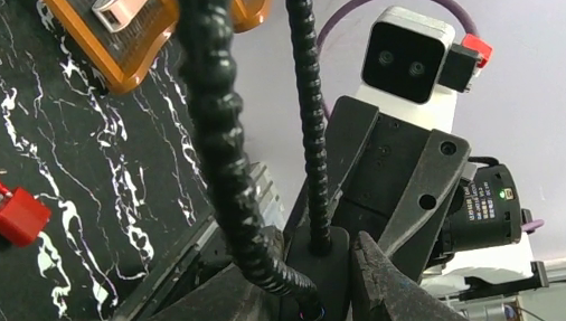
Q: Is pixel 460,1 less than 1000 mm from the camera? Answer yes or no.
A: yes
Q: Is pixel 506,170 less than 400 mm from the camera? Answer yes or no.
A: yes
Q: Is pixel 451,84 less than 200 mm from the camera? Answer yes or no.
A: no
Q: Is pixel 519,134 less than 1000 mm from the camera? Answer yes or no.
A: yes
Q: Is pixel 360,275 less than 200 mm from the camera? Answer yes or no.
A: yes
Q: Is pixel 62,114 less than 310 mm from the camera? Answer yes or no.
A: no
